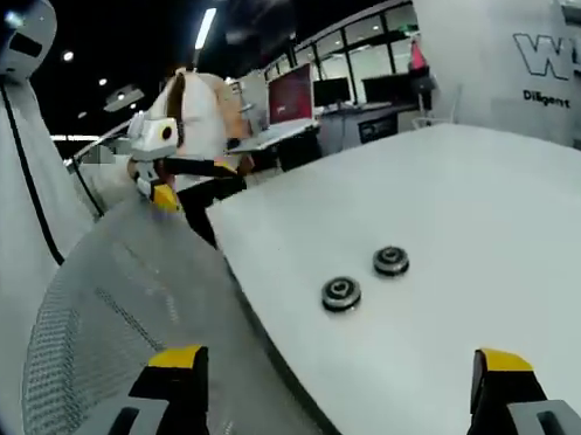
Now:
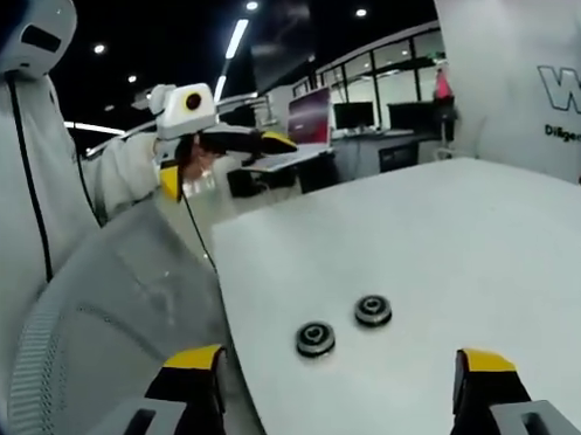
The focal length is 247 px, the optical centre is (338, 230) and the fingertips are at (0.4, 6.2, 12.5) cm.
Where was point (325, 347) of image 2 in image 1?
[352, 300]
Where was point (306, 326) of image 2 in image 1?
[331, 282]
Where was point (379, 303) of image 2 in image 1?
[397, 253]
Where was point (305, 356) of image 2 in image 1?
[332, 310]
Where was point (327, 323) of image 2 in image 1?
[351, 277]
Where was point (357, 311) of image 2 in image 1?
[376, 262]
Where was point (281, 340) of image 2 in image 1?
[305, 298]
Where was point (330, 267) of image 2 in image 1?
[339, 228]
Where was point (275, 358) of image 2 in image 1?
[302, 315]
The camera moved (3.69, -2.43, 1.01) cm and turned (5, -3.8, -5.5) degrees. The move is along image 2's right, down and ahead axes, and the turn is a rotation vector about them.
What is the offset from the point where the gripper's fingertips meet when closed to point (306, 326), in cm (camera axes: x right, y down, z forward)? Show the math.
In image 1: (331, 282)
Lens distortion: small
Corrected for the turn = (331, 282) rotated by (-5, 3.8, 5.5) degrees = (341, 305)
Disparity in x = 341 - 306 = 35 px
Pixels from centre = 341 - 338 = 3 px
Depth = (focal length · move right - pixels from centre · move ahead) / disparity = (247 · 3.69 - 3 · 1.01) / 35 = (911.43 - 3.03) / 35 = 908.4 / 35 = 26.0 cm
Right of the camera ≈ -3.5 cm
Down from the camera ≈ 10.7 cm
From the fingertips = (right, down, depth) - fingertips = (-3.5, 10.7, 26.0) - (0.4, 6.2, 12.5) = (-3.9, 4.5, 13.5) cm
Would the fingertips close on that exact spot? no
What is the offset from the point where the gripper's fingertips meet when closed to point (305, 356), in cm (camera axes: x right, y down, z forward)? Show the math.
In image 1: (332, 310)
Lens distortion: too large to triangulate
Depth ≈ 23.3 cm
Right of the camera ≈ -3.4 cm
Down from the camera ≈ 13.1 cm
From the fingertips = (right, down, depth) - fingertips = (-3.4, 13.1, 23.3) - (0.4, 6.2, 12.5) = (-3.8, 6.9, 10.8) cm
Would the fingertips close on that exact spot? no
